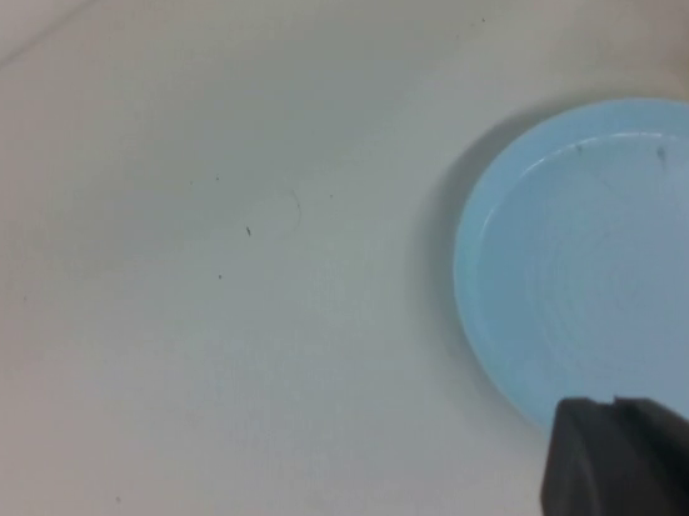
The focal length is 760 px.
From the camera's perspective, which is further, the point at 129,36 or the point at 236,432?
the point at 129,36

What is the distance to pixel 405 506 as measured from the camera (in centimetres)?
35.1

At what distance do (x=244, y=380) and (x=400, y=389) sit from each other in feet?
0.260

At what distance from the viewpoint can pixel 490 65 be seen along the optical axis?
0.444 metres

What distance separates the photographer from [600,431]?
0.333ft

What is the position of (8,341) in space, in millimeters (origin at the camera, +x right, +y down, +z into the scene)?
(-182, 45, 409)

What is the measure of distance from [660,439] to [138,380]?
32.9cm

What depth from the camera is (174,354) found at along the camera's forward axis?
15.57 inches

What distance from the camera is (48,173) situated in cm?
45.2

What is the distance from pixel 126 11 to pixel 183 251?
180 millimetres

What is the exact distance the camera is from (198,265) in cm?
41.5

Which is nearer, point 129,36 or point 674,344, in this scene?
point 674,344

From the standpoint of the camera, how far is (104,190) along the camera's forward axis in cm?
44.2

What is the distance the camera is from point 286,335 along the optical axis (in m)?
0.392

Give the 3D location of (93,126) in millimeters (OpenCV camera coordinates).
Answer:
(-152, -80, 462)

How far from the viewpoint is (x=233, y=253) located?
0.416 metres

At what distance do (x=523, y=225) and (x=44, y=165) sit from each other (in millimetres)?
280

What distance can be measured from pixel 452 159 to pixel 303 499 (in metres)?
0.197

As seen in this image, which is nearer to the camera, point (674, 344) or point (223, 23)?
point (674, 344)

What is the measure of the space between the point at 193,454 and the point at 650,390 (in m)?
0.219

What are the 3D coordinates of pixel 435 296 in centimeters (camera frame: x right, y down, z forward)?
(4.7, 2.0, 39.1)
